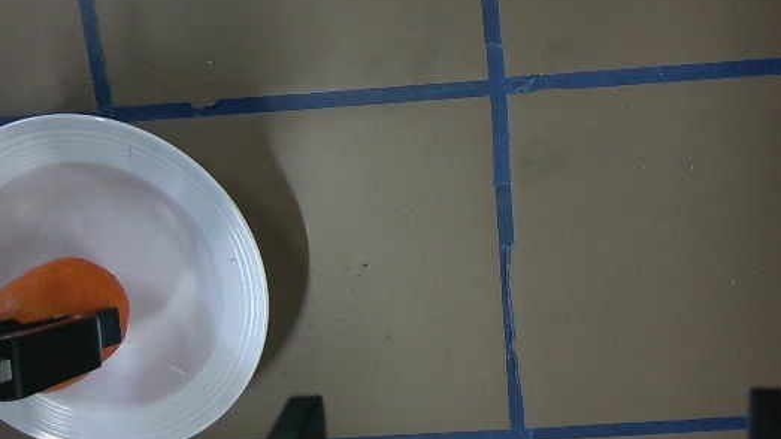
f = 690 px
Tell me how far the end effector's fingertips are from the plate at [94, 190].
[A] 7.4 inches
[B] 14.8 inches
[B]

